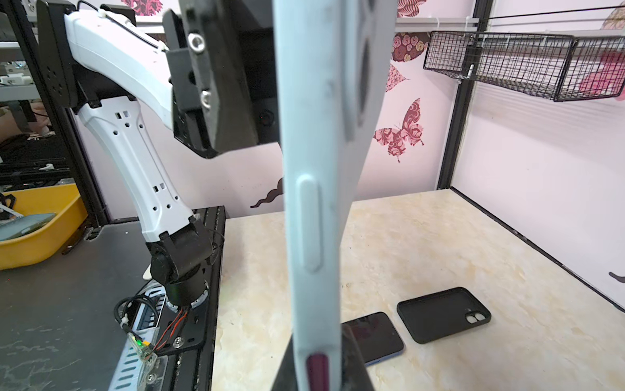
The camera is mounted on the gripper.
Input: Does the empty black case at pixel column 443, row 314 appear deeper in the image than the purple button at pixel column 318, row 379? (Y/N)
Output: Y
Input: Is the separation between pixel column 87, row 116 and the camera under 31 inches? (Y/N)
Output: Y
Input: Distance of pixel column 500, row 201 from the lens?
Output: 29.1 inches
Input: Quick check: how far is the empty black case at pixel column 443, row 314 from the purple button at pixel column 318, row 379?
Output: 19.2 inches
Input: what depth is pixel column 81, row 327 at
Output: 18.2 inches
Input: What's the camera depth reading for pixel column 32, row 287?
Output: 20.9 inches
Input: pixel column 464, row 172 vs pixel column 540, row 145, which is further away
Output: pixel column 464, row 172
